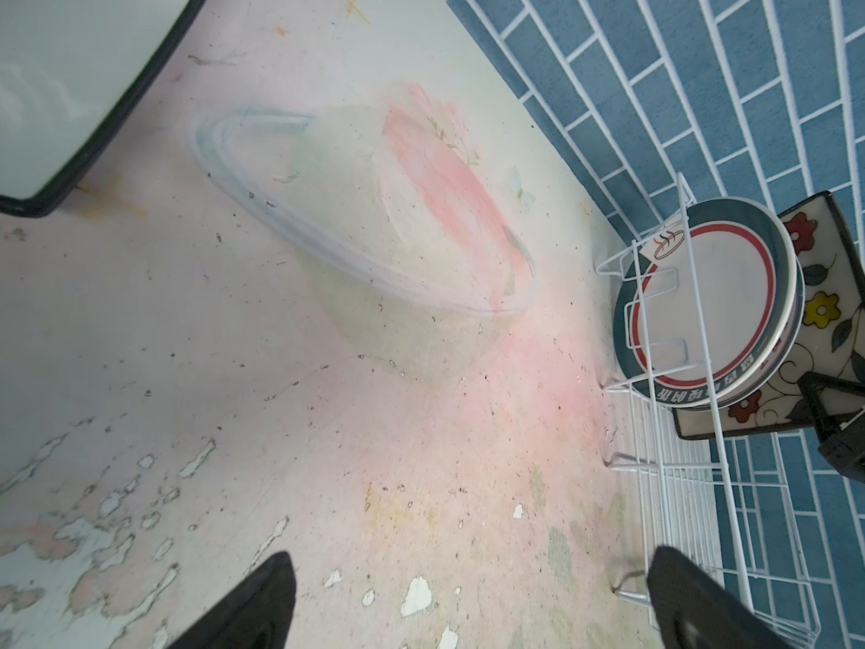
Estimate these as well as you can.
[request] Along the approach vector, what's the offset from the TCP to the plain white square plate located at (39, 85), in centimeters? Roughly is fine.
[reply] 10 cm
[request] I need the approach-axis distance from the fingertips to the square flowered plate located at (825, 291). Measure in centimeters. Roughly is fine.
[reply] 26 cm
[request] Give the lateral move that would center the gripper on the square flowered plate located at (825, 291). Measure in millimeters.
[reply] Right: 325 mm
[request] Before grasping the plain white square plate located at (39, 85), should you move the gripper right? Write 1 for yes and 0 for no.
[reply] 0
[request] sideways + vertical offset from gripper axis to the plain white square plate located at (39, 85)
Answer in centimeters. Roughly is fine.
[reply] Left: 16 cm, up: 11 cm
